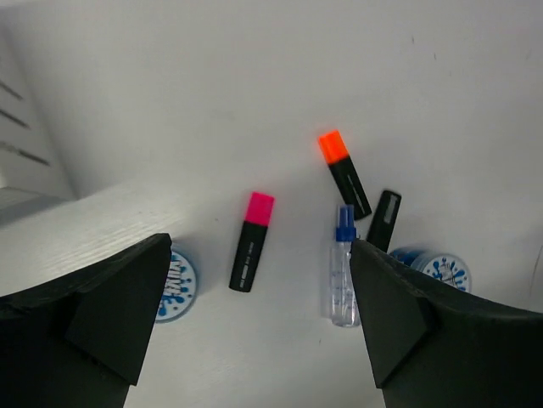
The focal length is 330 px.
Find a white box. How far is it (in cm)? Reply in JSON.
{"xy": [30, 170], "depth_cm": 25.7}
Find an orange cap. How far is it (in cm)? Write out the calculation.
Pixel: (333, 146)
Edge pixels: (326, 133), (338, 160)
Apparent size = √((338 - 326)² + (160 - 133)²) = 30 px
Actual size ≈ 3.2 cm
Depth = focal length · actual size / apparent size = 330 · 3.2 / 30 = 35.2 cm
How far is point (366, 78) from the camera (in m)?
0.401
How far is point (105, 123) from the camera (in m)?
0.338
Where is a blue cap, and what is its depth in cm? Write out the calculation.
Pixel: (345, 231)
Edge pixels: (346, 205), (346, 240)
Apparent size = 240 - 205 = 35 px
Actual size ≈ 3.9 cm
Depth = focal length · actual size / apparent size = 330 · 3.9 / 35 = 36.8 cm
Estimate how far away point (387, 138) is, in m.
0.403
